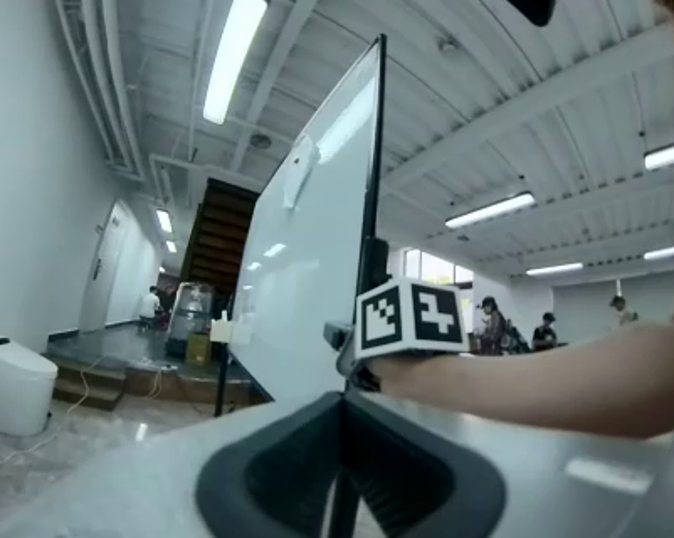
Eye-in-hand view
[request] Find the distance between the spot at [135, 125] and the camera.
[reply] 6.5ft
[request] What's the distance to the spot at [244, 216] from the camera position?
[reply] 12.1ft
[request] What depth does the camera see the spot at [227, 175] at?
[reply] 9.1ft
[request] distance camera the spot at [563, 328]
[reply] 13.3ft
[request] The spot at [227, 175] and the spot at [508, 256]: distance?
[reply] 16.2ft
